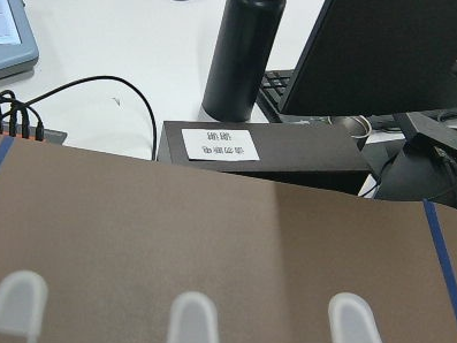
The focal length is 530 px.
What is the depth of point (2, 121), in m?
0.613
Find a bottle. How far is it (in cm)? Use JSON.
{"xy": [256, 1], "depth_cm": 61.4}
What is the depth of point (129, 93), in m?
0.738
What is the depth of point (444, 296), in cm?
43.6
